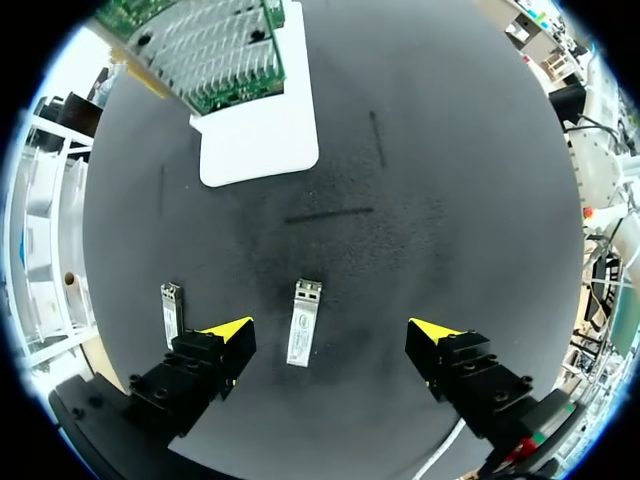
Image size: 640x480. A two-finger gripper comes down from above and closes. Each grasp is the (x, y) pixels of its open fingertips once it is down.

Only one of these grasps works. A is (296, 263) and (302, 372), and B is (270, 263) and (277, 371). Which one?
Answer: A

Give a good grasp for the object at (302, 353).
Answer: [[274, 318], [332, 329]]

